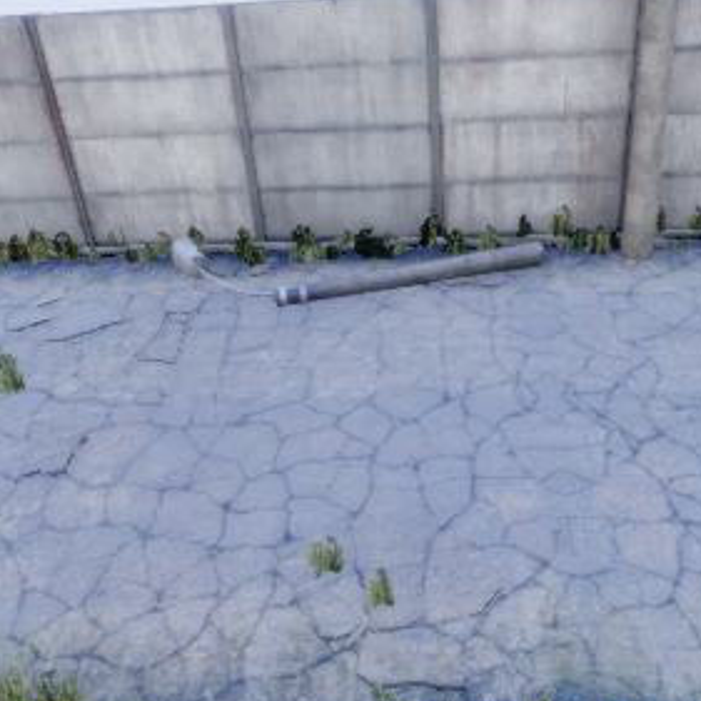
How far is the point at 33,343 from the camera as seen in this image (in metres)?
11.1

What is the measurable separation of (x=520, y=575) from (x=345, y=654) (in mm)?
1630

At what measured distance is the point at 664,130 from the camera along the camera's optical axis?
437 inches

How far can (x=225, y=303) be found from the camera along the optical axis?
11875 millimetres

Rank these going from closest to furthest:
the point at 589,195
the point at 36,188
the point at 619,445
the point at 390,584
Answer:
the point at 390,584
the point at 619,445
the point at 589,195
the point at 36,188

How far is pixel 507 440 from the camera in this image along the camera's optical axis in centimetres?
829

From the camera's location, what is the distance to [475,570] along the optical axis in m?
6.64

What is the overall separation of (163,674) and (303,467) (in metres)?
2.63

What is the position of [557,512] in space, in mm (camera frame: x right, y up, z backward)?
(1936, -1508, -7256)

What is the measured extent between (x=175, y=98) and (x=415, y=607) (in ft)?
30.7

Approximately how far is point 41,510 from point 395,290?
5.80 metres

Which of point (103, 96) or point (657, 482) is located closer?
point (657, 482)

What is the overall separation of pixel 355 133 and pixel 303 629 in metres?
8.53

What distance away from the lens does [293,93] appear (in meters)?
12.6

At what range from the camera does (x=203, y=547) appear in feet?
24.0

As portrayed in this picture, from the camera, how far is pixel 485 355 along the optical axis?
9.88m

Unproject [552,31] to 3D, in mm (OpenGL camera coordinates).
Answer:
(2972, 4636, -11606)

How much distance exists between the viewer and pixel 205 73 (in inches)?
494

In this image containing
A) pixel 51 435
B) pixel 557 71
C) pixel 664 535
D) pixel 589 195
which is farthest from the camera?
pixel 589 195

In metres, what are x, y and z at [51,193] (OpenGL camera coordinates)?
(-5.02, 2.64, -13.92)

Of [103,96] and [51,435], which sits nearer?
[51,435]

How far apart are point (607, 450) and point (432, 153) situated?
20.9 feet

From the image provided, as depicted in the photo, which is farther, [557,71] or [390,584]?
[557,71]
